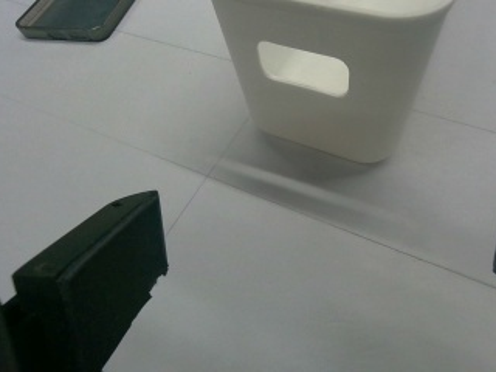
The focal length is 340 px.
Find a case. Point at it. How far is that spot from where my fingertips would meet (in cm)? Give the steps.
Where the fingertips would meet: at (323, 205), depth ≈ 11.2 cm
Case: at (73, 16), depth ≈ 27.6 cm
Forward = object depth - fingertip depth = 27.6 - 11.2 = 16.4 cm
Right of the fingertips ≈ -19.4 cm
Down from the fingertips ≈ -14.7 cm
Distance = sqrt(forward^2 + right^2 + down^2) = sqrt(16.4^2 + (-19.4)^2 + (-14.7)^2) = 29.3 cm
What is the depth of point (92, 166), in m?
0.205
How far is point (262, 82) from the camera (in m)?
0.161
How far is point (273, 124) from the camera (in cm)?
18.9
